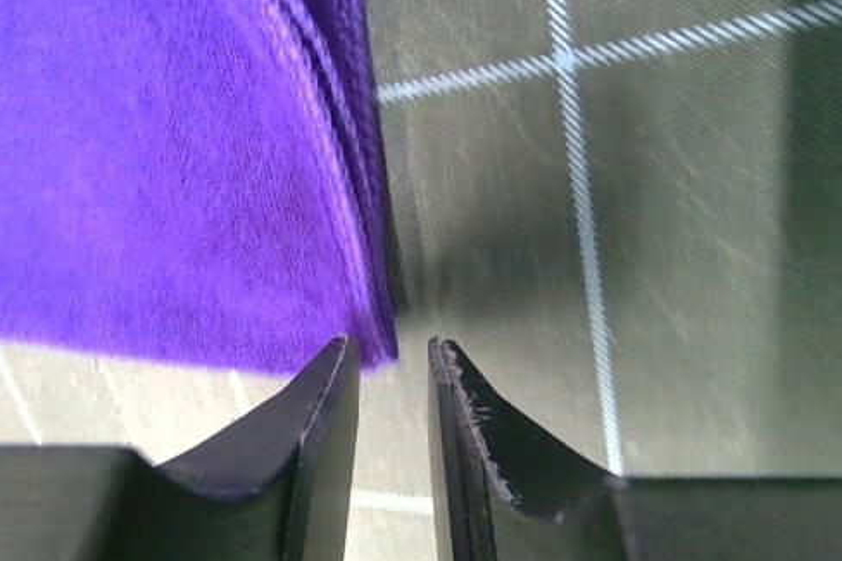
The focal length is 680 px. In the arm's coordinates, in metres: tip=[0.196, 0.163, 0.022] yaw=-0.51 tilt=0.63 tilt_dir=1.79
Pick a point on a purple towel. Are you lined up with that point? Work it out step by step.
Purple towel: pixel (114, 145)
Spot straight below the gripper: (404, 342)
Gap right in the picture ≈ -0.072 m
Gap up in the picture ≈ 0.040 m
Picture right, in the arm's axes = (cos(yaw), sin(yaw)) = (cos(-0.51), sin(-0.51)) = (0.873, -0.488)
Picture up, in the arm's axes = (-sin(yaw), cos(yaw)) = (0.488, 0.873)
Move = gap right × picture right + gap up × picture up = -0.072 × (0.873, -0.488) + 0.040 × (0.488, 0.873) = (-0.043, 0.070) m
New position = tip + move = (0.196, 0.163) + (-0.043, 0.070) = (0.153, 0.233) m
Length of the move = √((-0.043)² + 0.070²) = 0.082 m
Lined up (within 0.02 m)? 0.082 ≥ 0.02, so no
